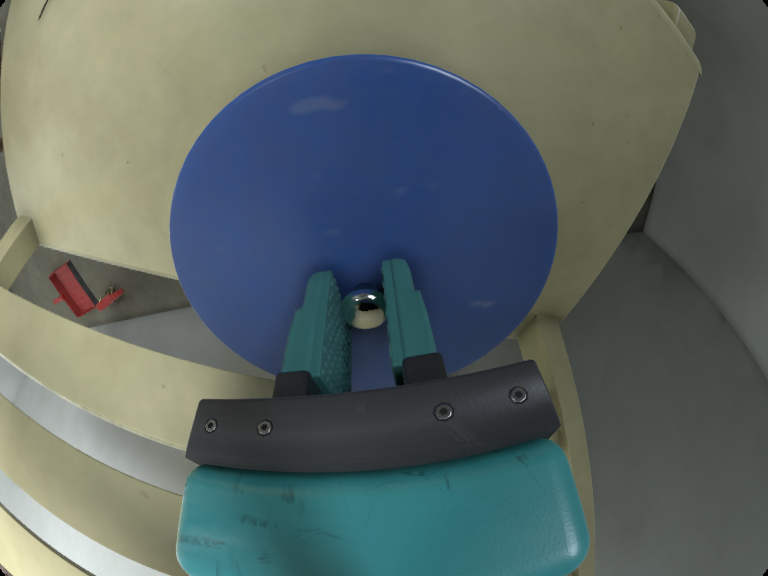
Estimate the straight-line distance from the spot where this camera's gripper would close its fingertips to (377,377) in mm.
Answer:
76

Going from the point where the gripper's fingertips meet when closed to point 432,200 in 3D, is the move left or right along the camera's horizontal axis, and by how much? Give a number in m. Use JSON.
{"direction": "right", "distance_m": 0.027}

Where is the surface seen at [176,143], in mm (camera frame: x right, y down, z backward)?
(-164, -115, -165)

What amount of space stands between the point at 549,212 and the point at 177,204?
16.5 cm

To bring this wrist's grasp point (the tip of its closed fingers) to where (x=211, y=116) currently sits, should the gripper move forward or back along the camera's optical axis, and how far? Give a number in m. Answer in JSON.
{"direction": "forward", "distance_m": 0.027}

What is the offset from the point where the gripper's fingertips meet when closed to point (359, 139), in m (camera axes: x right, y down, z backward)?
(0.000, -0.056, 0.041)

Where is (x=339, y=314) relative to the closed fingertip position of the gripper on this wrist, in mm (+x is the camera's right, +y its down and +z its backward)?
(-10, 7, 10)

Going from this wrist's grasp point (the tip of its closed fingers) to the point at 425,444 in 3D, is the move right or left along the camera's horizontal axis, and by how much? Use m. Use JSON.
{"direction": "right", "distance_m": 0.017}

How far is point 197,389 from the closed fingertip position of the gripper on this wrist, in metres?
0.153

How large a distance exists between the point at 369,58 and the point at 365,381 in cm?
17.9

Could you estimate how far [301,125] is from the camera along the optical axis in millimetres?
85

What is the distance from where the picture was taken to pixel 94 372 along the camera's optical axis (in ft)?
0.456

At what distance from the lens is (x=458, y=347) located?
16.9 cm

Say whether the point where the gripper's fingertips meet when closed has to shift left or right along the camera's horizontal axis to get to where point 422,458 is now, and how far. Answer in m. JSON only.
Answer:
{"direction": "right", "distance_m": 0.016}

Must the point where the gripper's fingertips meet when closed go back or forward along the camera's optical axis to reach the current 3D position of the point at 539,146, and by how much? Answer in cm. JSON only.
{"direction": "forward", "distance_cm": 5.9}

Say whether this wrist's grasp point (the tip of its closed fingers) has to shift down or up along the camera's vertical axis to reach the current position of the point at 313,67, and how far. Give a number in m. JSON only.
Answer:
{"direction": "up", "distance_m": 0.077}

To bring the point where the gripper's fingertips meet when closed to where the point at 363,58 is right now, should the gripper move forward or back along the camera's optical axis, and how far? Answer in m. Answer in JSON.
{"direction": "back", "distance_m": 0.059}

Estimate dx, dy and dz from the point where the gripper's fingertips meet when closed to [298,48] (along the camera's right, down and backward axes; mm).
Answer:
(-48, -163, -6)

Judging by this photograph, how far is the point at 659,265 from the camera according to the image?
606mm

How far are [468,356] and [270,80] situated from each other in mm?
180
